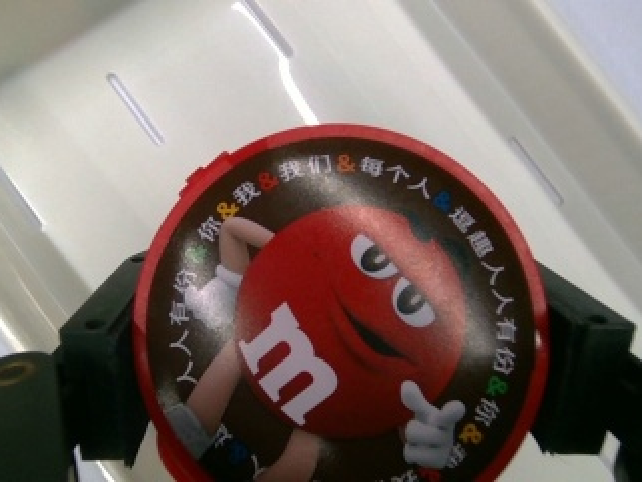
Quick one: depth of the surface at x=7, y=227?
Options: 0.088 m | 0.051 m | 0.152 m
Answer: 0.152 m
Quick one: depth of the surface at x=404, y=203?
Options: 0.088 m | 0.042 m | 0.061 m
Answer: 0.061 m
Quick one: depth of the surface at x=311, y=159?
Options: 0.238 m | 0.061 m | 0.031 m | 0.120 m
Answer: 0.061 m
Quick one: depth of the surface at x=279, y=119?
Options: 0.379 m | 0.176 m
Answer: 0.176 m
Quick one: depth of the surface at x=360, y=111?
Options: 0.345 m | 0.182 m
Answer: 0.182 m
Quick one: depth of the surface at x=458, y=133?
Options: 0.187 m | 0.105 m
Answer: 0.187 m
